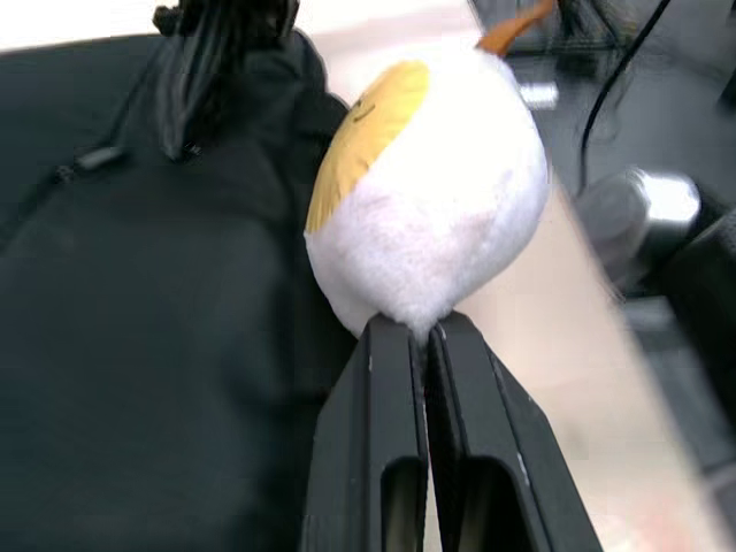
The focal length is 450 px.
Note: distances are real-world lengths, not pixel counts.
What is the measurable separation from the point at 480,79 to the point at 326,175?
1.65 inches

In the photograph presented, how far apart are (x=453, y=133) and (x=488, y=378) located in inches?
1.92

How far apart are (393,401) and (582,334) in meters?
0.116

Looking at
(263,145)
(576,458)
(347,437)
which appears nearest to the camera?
(347,437)

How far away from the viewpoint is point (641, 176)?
34.8 centimetres

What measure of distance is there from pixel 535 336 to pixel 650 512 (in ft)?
0.196

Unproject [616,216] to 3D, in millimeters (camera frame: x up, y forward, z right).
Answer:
(46, 351, 196)

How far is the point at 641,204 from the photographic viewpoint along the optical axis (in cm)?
33.0

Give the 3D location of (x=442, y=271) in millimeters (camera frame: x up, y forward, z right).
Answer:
(1, 84, 14)

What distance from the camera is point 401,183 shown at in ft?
0.280

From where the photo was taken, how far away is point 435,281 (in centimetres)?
8.4

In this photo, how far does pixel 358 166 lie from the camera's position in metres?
0.094

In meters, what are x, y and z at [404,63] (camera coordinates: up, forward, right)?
(0.053, 0.114, 0.010)

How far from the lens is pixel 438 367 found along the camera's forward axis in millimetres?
73

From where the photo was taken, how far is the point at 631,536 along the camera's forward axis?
12.0 centimetres

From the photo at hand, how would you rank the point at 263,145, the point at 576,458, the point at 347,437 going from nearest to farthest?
the point at 347,437 < the point at 576,458 < the point at 263,145

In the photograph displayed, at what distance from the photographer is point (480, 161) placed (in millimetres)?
89

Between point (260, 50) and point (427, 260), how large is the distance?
190 mm

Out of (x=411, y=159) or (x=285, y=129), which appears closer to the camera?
(x=411, y=159)

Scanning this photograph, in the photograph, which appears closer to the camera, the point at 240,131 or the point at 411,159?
the point at 411,159

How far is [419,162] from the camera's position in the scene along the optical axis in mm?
87

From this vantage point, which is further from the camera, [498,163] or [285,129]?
[285,129]
